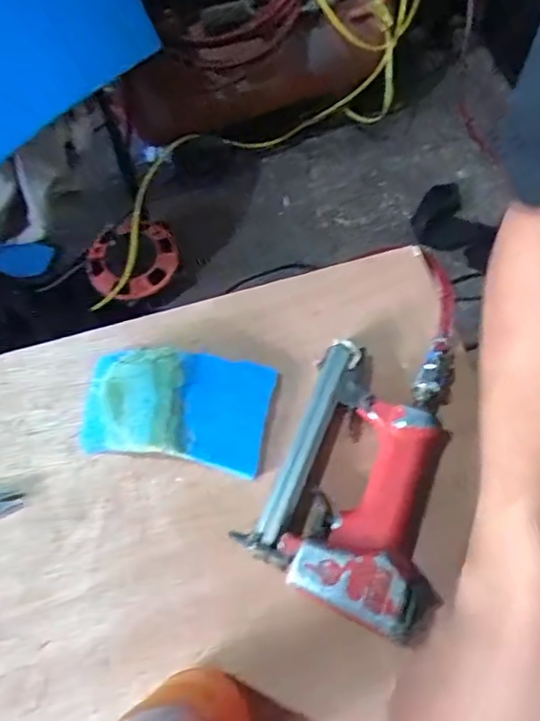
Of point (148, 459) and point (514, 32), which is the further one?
point (514, 32)

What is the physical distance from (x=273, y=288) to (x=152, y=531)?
0.791ft

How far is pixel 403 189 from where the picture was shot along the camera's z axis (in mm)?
1418

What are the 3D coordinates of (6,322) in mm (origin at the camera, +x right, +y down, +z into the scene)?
(-593, -85, 1299)

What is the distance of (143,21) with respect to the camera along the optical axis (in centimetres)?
90.1

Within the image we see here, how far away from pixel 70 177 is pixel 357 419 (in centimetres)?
73.4

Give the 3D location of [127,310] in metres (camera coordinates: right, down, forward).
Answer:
(-0.324, -0.113, 1.314)

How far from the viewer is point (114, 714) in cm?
42.5

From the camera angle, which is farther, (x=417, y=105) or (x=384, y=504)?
(x=417, y=105)

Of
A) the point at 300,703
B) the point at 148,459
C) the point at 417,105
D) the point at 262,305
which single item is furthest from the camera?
the point at 417,105

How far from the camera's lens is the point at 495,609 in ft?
0.809

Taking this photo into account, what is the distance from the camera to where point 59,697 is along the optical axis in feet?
1.412

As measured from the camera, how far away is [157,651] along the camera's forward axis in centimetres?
43.8

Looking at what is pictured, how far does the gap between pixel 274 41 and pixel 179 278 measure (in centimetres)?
53.3

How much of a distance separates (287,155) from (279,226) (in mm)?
179

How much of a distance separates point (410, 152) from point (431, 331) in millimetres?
1040

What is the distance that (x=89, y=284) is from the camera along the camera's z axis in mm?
1285

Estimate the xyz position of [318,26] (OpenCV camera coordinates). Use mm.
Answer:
(104, -714, 1238)

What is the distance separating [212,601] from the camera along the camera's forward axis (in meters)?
0.450

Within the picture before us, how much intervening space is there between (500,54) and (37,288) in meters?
1.251

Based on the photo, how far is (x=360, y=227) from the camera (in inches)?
55.40

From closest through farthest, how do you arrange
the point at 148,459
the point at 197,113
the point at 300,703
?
the point at 300,703 < the point at 148,459 < the point at 197,113

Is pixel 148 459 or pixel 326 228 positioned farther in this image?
pixel 326 228
